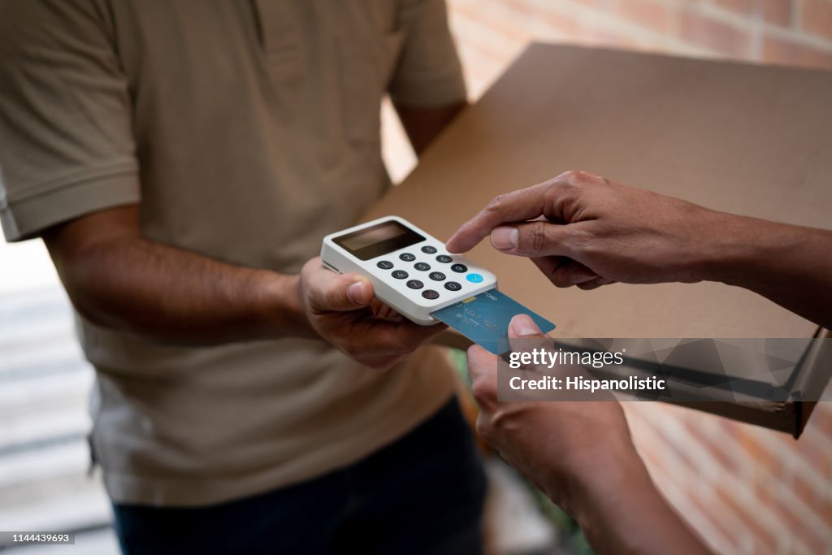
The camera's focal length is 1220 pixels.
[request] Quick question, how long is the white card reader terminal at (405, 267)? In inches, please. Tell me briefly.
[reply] Looks like 4.7 inches.
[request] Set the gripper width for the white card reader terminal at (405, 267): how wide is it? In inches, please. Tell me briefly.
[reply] Looks like 2.2 inches.
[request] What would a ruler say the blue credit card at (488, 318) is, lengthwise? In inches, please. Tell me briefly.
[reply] Best guess, 3.1 inches.
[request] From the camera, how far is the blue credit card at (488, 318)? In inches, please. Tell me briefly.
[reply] 31.0 inches, roughly.
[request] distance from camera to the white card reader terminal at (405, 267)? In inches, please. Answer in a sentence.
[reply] I'd estimate 32.6 inches.
